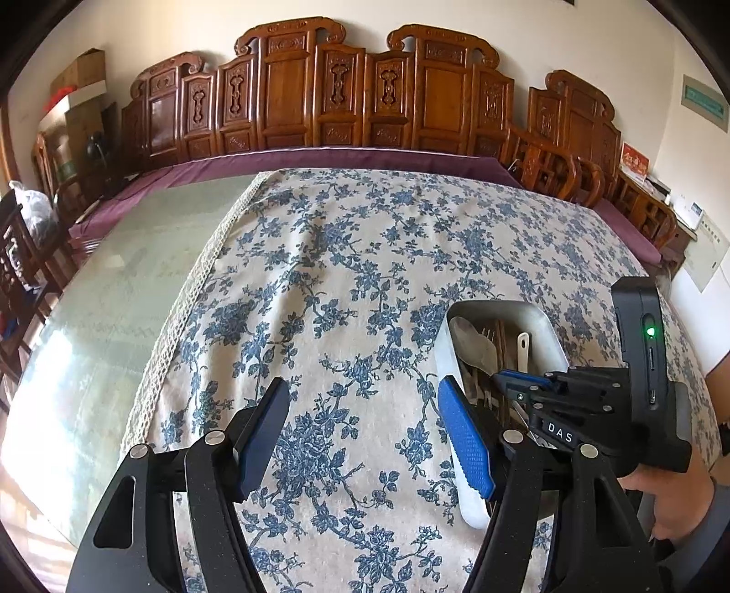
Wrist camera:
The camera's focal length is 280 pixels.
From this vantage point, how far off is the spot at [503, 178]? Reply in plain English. The estimated depth of the spot at [503, 178] from the camera is 94.1 cm.
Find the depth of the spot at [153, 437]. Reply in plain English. The camera depth at the spot at [153, 437] is 19.9 cm.
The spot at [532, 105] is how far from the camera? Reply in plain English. The z-distance from the camera to the spot at [532, 105] is 91.3 cm.
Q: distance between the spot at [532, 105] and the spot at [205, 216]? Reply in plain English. The 3D distance between the spot at [532, 105] and the spot at [205, 216] comes to 147.1 cm.
